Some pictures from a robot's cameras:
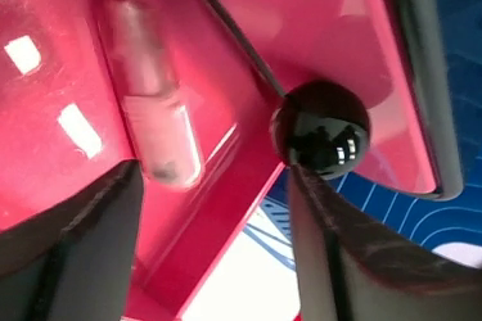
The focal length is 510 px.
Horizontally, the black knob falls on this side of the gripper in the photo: right
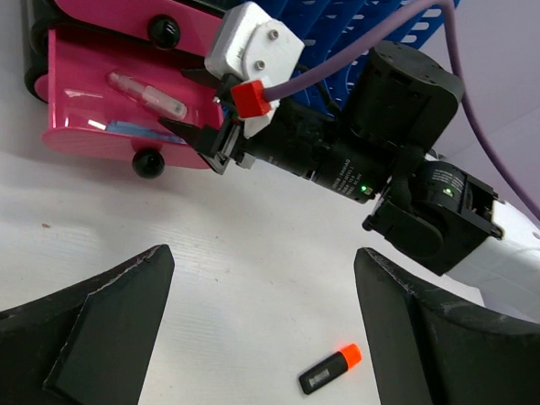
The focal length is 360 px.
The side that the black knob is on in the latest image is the left.
